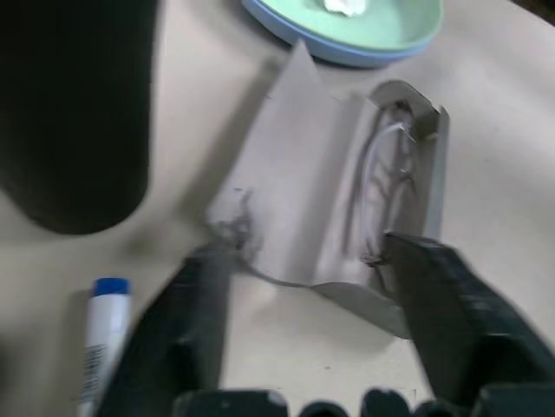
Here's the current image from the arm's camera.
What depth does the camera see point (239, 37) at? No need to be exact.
10 inches.
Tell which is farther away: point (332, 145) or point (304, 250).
Point (332, 145).
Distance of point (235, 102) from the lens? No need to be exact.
8 inches.
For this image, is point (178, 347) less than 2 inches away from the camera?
No.
